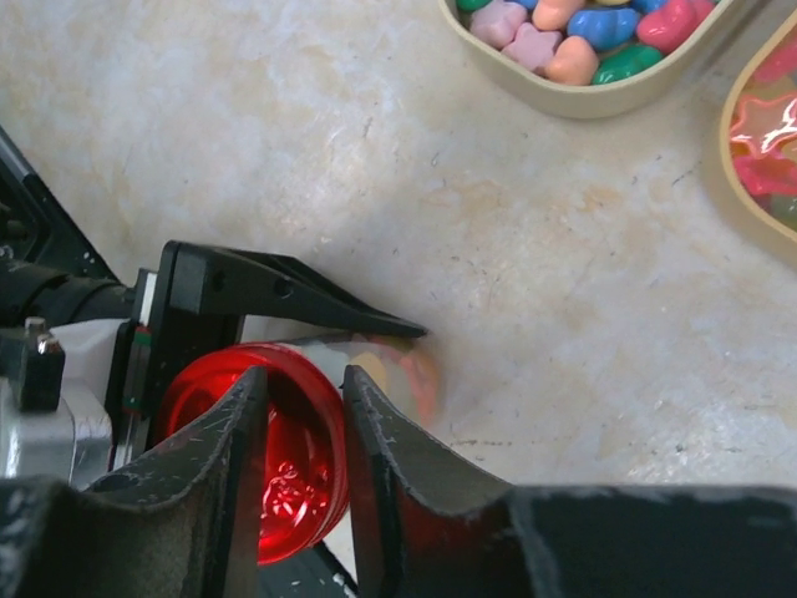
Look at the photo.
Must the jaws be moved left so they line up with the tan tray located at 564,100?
No.
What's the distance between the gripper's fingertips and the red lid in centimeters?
About 2.7 centimetres.
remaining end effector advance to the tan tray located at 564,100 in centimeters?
About 10.6 centimetres.
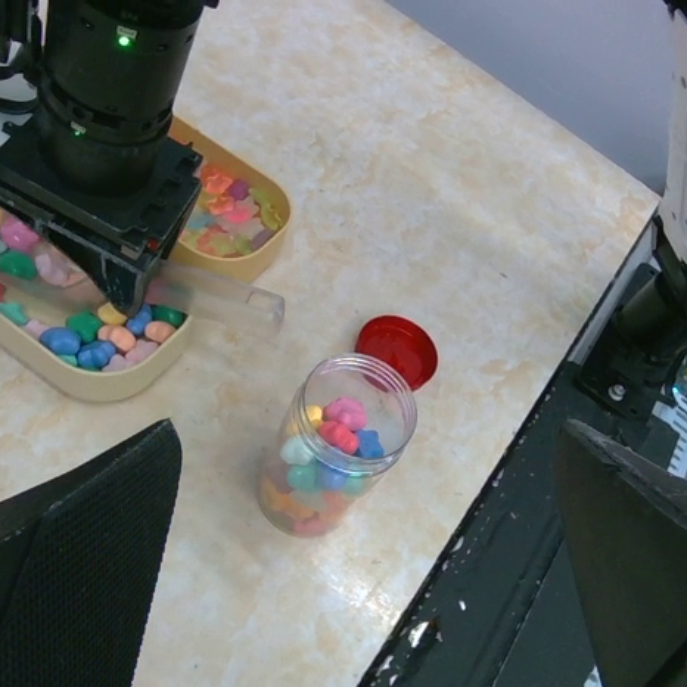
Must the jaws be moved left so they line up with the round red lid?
No.
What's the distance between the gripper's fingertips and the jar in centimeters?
About 20.9 centimetres.
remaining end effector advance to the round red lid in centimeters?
About 25.1 centimetres.
